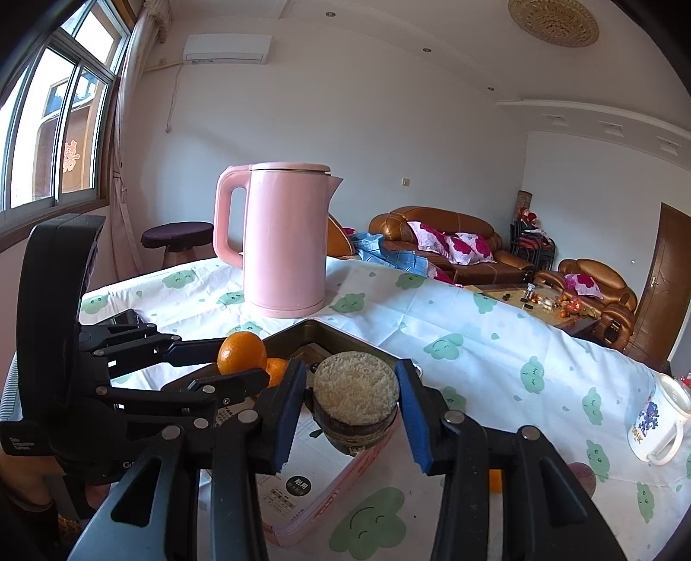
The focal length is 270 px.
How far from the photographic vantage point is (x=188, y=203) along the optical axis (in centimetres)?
192.7

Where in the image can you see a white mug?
[656, 424]

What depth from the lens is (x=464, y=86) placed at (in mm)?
2471

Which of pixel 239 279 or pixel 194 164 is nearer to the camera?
pixel 239 279

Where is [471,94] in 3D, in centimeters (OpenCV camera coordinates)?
(169.5, -280.1, 255.4)

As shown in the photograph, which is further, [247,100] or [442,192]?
[442,192]

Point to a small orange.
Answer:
(495, 479)

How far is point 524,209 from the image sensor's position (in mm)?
3416

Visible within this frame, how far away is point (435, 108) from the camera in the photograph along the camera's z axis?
2492 mm

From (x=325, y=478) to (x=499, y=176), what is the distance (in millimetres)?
4351

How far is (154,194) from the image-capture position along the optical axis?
5.708 ft

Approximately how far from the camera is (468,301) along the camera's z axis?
0.400 m

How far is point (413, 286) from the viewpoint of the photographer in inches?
17.44

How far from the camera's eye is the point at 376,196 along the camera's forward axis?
2.680 meters

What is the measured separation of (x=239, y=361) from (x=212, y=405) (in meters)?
0.044

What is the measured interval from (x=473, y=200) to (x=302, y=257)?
360.2cm

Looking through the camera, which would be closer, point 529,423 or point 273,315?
point 529,423

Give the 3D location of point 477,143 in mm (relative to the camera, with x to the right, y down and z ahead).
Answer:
(1783, -2129, 2912)

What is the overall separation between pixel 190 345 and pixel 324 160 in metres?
2.539
